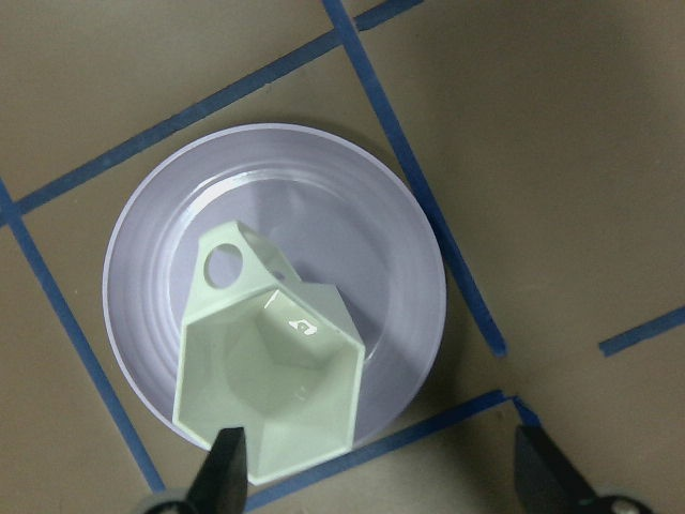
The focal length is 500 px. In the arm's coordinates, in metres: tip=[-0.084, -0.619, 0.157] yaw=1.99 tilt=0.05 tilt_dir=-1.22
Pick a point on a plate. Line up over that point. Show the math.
Plate: pixel (353, 230)
Spot straight below the gripper: (377, 324)
Error right in the image ≈ -0.015 m
Error up in the image ≈ 0.060 m
Image right, in the arm's axes = (cos(yaw), sin(yaw)) = (cos(1.99), sin(1.99)) = (-0.407, 0.913)
Image up, in the arm's axes = (-sin(yaw), cos(yaw)) = (-0.913, -0.407)
Move = error right × image right + error up × image up = -0.015 × (-0.407, 0.913) + 0.060 × (-0.913, -0.407) = (-0.049, -0.038) m
Target = tip + move = (-0.084, -0.619) + (-0.049, -0.038) = (-0.133, -0.657) m
Length of the move = √((-0.049)² + (-0.038)²) = 0.062 m
Lined up before the move (within 0.02 m)? 0.062 ≥ 0.02, so no
